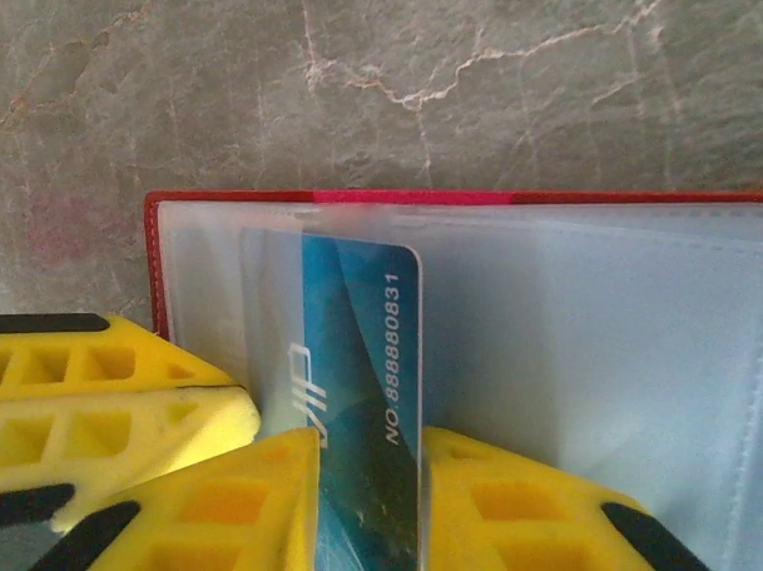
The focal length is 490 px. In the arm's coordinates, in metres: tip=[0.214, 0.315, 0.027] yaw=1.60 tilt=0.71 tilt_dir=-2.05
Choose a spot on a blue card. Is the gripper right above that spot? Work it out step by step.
Blue card: at (360, 333)
Spot straight below the gripper: (369, 450)
Gap right in the image ≈ 0.006 m
Gap up in the image ≈ 0.027 m
Image right, in the arm's axes = (cos(yaw), sin(yaw)) = (cos(1.60), sin(1.60)) = (-0.029, 1.000)
Image up, in the arm's axes = (-sin(yaw), cos(yaw)) = (-1.000, -0.029)
Move = gap right × image right + gap up × image up = 0.006 × (-0.029, 1.000) + 0.027 × (-1.000, -0.029) = (-0.027, 0.005) m
Goal = tip + move = (0.214, 0.315) + (-0.027, 0.005) = (0.187, 0.320) m
Length of the move = √((-0.027)² + 0.005²) = 0.027 m
Lined up (within 0.02 m)? 0.027 ≥ 0.02, so no
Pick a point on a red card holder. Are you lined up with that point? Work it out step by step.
Red card holder: at (462, 198)
Spot straight below the gripper: (369, 450)
Gap right in the image ≈ 0.013 m
Gap up in the image ≈ 0.048 m
Image right, in the arm's axes = (cos(yaw), sin(yaw)) = (cos(1.60), sin(1.60)) = (-0.029, 1.000)
Image up, in the arm's axes = (-sin(yaw), cos(yaw)) = (-1.000, -0.029)
Move = gap right × image right + gap up × image up = 0.013 × (-0.029, 1.000) + 0.048 × (-1.000, -0.029) = (-0.048, 0.012) m
Goal = tip + move = (0.214, 0.315) + (-0.048, 0.012) = (0.166, 0.327) m
Length of the move = √((-0.048)² + 0.012²) = 0.049 m
Lined up (within 0.02 m)? 0.049 ≥ 0.02, so no
